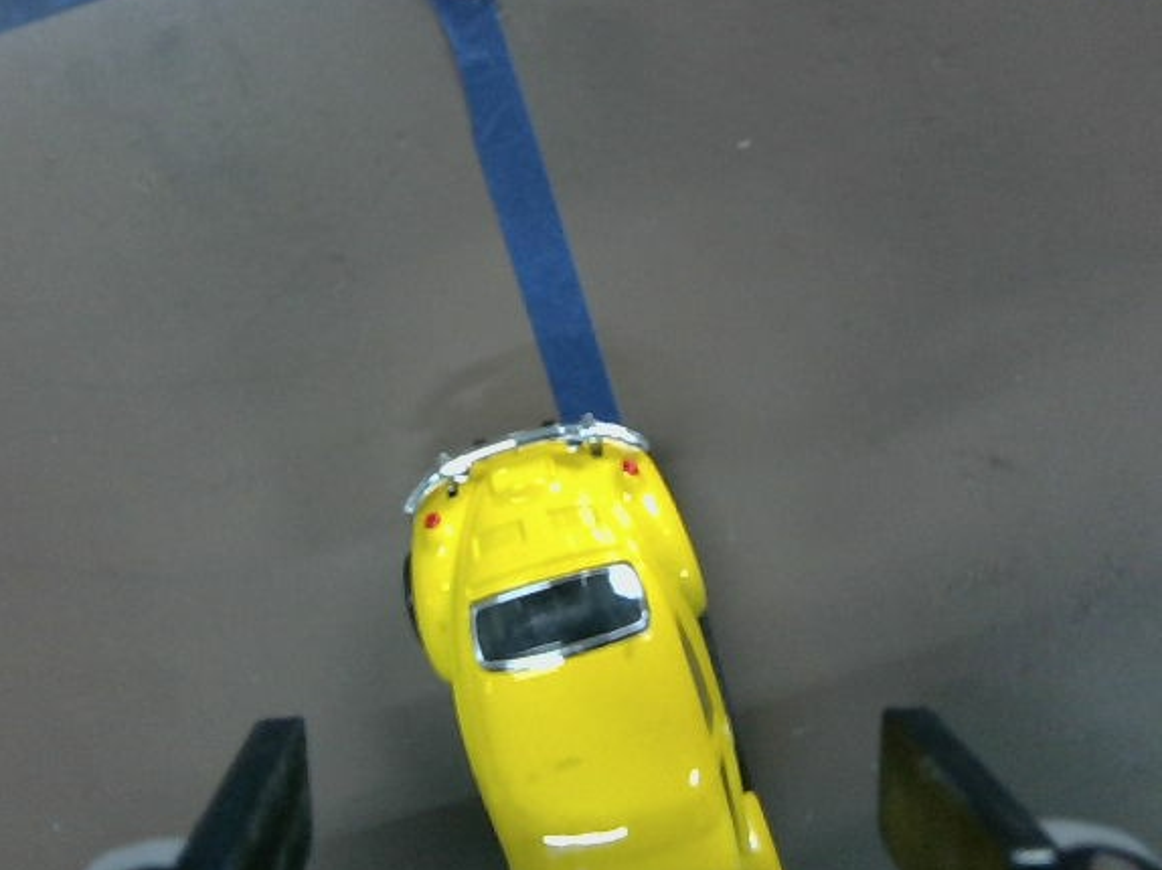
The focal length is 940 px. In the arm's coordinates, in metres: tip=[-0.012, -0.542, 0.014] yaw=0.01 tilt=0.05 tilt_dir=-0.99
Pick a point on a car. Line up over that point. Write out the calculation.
Car: pixel (573, 699)
Going straight down, the gripper lands at: (587, 733)
Offset right in the image ≈ -0.004 m
Offset up in the image ≈ 0.017 m
Image right, in the arm's axes = (cos(yaw), sin(yaw)) = (cos(0.01), sin(0.01)) = (1.000, 0.010)
Image up, in the arm's axes = (-sin(yaw), cos(yaw)) = (-0.010, 1.000)
Move = offset right * image right + offset up * image up = -0.004 * (1.000, 0.010) + 0.017 * (-0.010, 1.000) = (-0.004, 0.017) m
Target = tip + move = (-0.012, -0.542) + (-0.004, 0.017) = (-0.016, -0.525) m
Distance to move = sqrt((-0.004)^2 + 0.017^2) = 0.017 m
Lined up before the move (within 0.02 m)? 0.017 < 0.02, so yes
